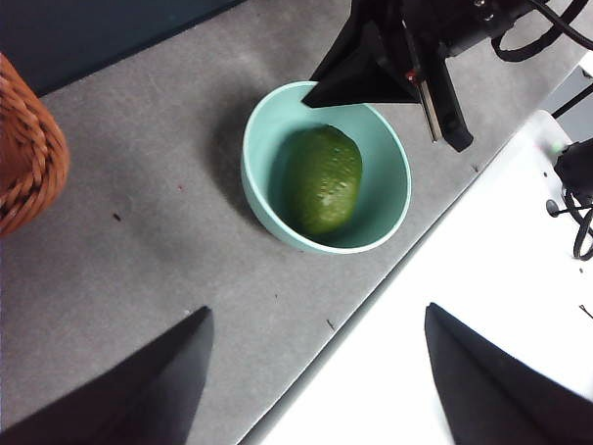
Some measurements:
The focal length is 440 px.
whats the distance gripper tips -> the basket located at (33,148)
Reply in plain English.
The basket lies roughly 0.168 m from the fingertips.

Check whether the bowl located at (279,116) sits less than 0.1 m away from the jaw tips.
nope

